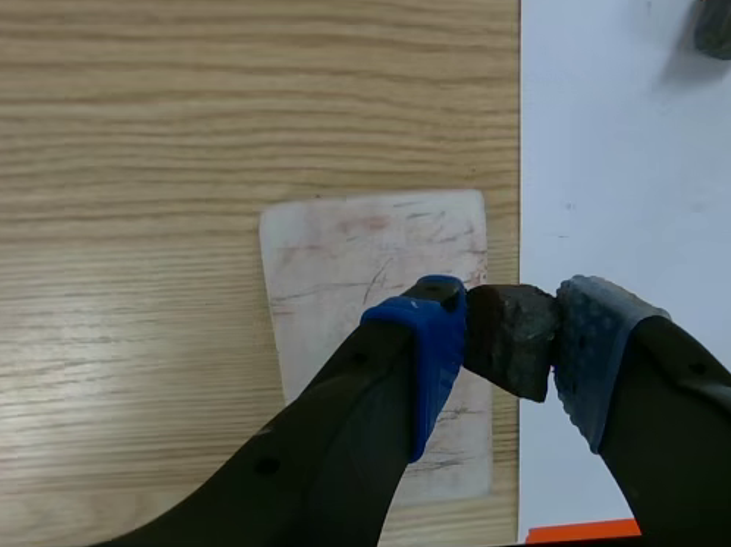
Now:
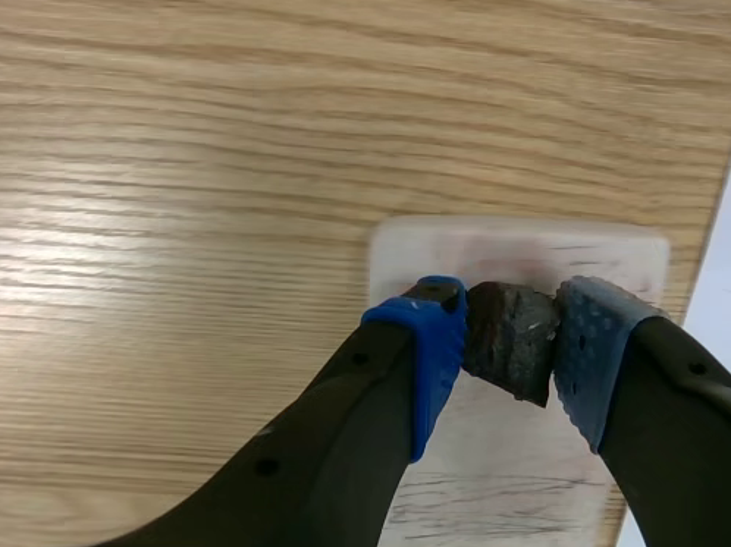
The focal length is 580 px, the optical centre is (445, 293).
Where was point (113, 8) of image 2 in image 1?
[57, 73]
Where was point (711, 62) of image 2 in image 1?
[485, 63]
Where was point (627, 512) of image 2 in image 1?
[522, 448]
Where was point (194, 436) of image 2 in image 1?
[141, 422]
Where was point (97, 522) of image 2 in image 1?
[60, 526]
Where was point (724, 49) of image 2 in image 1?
[492, 53]
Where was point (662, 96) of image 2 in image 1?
[457, 91]
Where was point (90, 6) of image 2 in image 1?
[40, 74]
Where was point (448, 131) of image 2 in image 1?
[309, 135]
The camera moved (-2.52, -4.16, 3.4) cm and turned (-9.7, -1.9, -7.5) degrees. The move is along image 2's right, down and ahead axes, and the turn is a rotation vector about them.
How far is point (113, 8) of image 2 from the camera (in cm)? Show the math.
In image 1: (57, 73)
Lens distortion: small
Corrected for the turn = (57, 73) rotated by (9.7, 1.9, 7.5) degrees = (91, -95)
Shift in y = -95 - 8 = -103 px
Pixels from centre = -95 - 293 = -388 px
Depth = (focal length * move down - pixels from centre * move ahead) / shift = (580 * (-4.16) - (-388) * 3.4) / (-103) = (-2412.8 - (-1319.2)) / (-103) = -1093.6 / (-103) = 10.6 cm
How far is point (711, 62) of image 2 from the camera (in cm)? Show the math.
In image 1: (485, 63)
Lens distortion: small
Corrected for the turn = (485, 63) rotated by (9.7, 1.9, 7.5) degrees = (548, -51)
Shift in x = 548 - 711 = -163 px
Pixels from centre = 548 - 445 = 103 px
Depth = (focal length * move right - pixels from centre * move ahead) / shift = (580 * (-2.52) - 103 * 3.4) / (-163) = (-1461.6 - 350.2) / (-163) = -1811.8 / (-163) = 11.1 cm
